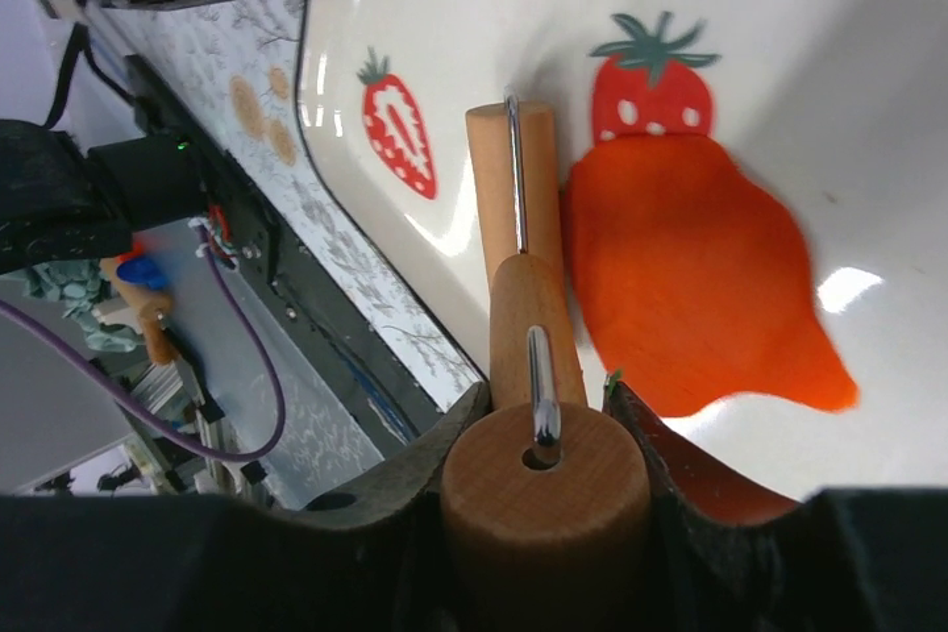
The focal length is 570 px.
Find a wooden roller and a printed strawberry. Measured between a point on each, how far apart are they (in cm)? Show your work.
Wooden roller: pixel (150, 303), depth ≈ 68.4 cm
Printed strawberry: pixel (390, 111), depth ≈ 26.3 cm
Gap across the image ≈ 42.3 cm
Depth gap = 68.4 - 26.3 = 42.1 cm
Total distance = √(gap across the image² + depth gap²) = √(42.3² + 42.1²) = 59.7 cm
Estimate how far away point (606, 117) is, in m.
0.191
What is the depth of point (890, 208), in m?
0.148
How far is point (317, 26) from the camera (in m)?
0.270
